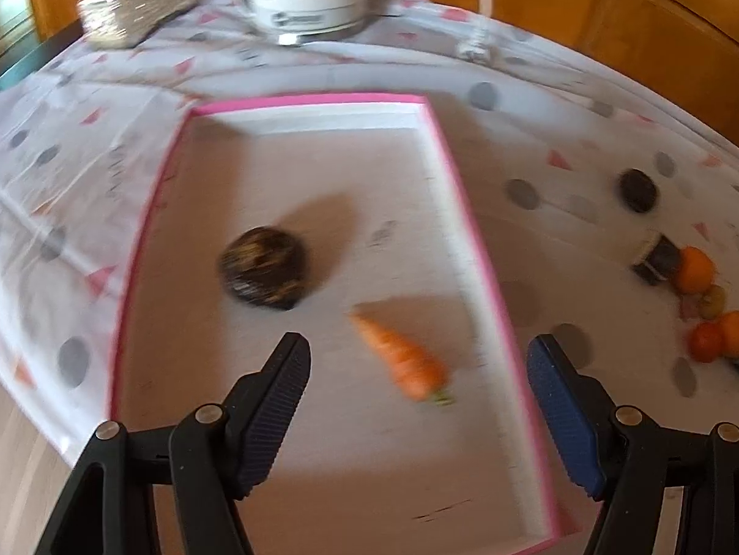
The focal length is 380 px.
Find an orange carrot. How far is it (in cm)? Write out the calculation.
Pixel: (402, 355)
Endpoints: (389, 372), (415, 341)
Span in pixels = √((415 − 389)² + (372 − 341)²) = 40 px
Actual span ≈ 1.9 cm
Depth = focal length × actual span ÷ span in pixels = 380 × 1.9 ÷ 40 = 18.1 cm
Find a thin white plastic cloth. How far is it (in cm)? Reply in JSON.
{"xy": [542, 130], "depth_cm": 33.2}
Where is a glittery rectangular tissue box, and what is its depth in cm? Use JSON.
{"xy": [138, 0], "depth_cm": 33.1}
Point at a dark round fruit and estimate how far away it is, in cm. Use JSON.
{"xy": [264, 268], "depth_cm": 17.4}
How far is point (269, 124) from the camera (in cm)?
26.6
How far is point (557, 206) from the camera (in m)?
0.276
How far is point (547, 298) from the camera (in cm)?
22.3
